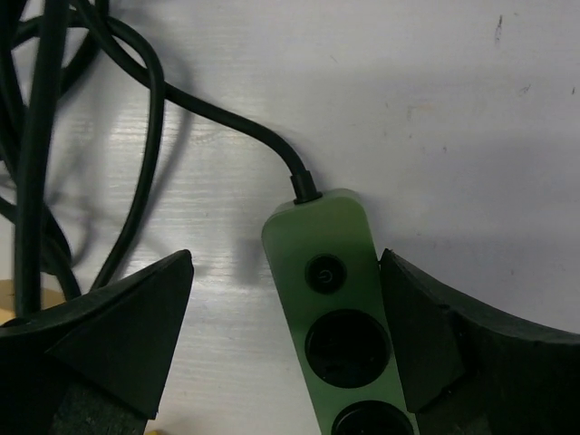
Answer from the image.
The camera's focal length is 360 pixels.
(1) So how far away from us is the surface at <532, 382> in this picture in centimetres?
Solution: 5cm
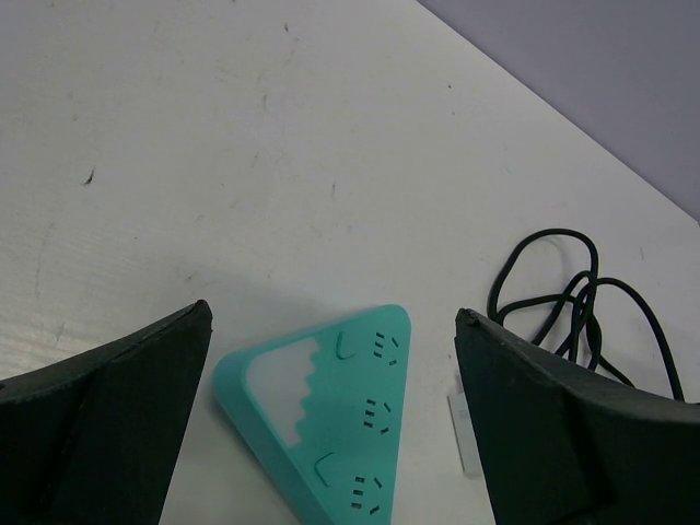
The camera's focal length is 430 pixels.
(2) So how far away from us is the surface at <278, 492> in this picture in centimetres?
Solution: 24cm
